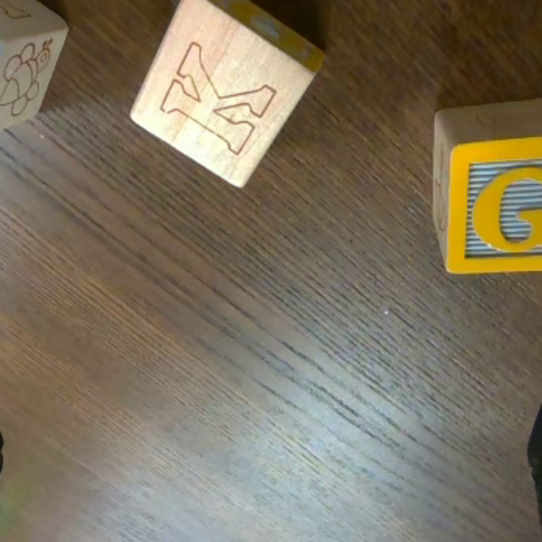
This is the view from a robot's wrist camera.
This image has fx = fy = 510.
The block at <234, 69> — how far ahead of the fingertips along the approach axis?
0.041 m
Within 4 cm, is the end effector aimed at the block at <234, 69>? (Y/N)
N
